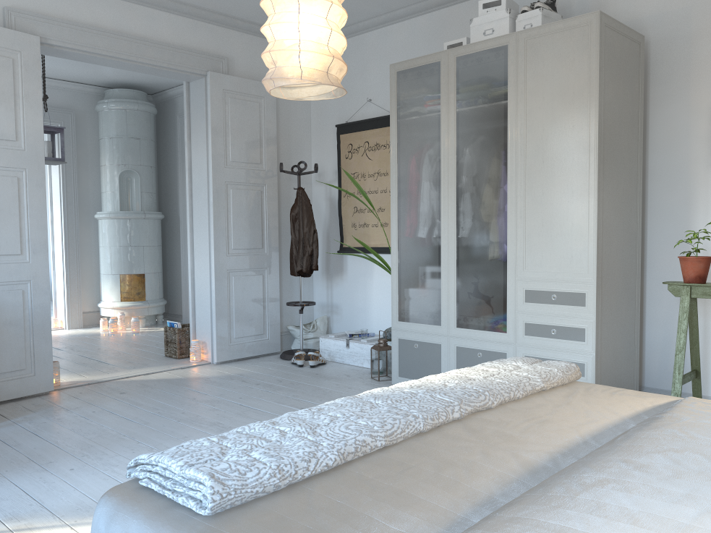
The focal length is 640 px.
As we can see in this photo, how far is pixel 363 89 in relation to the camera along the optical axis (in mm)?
5495

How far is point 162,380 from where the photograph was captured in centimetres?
468

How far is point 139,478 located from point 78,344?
216 inches

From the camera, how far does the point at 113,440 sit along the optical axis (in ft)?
10.8

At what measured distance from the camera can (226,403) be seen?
13.1ft

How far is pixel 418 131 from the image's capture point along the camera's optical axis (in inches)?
278

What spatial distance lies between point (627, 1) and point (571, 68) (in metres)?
0.91

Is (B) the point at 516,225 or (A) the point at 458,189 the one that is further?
(A) the point at 458,189

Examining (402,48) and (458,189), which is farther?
(458,189)

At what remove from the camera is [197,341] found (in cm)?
528

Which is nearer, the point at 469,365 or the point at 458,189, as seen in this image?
the point at 469,365

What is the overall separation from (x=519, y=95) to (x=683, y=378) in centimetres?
176

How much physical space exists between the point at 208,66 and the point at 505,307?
3.58 meters

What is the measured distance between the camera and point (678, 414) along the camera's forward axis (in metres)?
1.52

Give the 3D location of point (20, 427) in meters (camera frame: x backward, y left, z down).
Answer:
(-3.52, 1.84, 0.89)

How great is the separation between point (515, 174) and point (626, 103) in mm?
722

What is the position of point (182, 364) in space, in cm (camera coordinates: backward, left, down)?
(-516, 139, 79)

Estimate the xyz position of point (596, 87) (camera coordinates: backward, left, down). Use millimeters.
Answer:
(-3333, -1247, -929)

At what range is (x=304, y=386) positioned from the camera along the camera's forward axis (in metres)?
4.42

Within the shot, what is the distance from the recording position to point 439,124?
278 inches

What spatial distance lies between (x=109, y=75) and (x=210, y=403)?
4.58 metres

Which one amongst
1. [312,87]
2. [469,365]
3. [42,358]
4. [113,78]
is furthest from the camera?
[113,78]

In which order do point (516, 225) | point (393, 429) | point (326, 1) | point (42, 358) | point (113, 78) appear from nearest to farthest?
point (393, 429), point (326, 1), point (516, 225), point (42, 358), point (113, 78)
